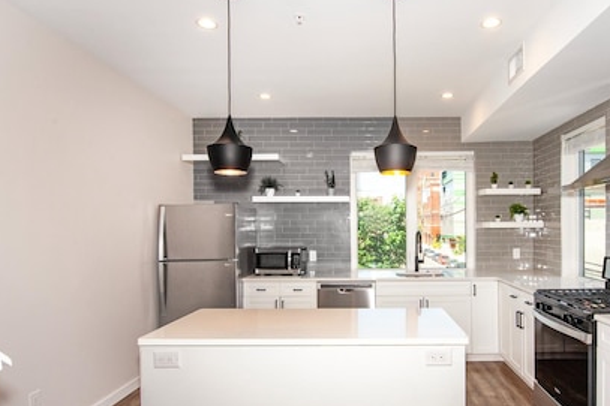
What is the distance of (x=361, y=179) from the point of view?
492 cm

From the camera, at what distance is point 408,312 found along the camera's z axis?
2.42m

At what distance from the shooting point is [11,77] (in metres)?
2.81

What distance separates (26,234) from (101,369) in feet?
4.10

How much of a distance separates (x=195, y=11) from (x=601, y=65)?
2.45 metres

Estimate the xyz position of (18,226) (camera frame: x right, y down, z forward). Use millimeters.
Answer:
(-1639, 153, 2796)

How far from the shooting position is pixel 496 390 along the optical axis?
331 centimetres

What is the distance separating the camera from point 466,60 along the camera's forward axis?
3194 mm

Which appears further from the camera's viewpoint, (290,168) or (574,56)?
(290,168)

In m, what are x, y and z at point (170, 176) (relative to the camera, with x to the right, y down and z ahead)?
(-1.31, -0.26, 4.61)

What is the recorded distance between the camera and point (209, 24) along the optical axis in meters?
2.87

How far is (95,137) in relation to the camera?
3.51 metres

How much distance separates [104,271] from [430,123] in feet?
11.5

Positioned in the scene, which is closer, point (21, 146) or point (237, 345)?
point (237, 345)

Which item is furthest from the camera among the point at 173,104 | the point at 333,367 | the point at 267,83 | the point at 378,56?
the point at 173,104

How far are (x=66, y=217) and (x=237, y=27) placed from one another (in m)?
1.71

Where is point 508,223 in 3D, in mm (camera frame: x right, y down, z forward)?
(2151, 219, 4216)

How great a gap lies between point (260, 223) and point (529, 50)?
10.7 ft

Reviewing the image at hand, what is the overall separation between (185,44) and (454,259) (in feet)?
11.2

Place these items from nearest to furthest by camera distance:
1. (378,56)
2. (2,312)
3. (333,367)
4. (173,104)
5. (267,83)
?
(333,367)
(2,312)
(378,56)
(267,83)
(173,104)

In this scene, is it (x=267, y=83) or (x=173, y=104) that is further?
(x=173, y=104)

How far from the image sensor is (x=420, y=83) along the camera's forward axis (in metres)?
3.70

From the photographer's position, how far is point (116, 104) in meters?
3.79
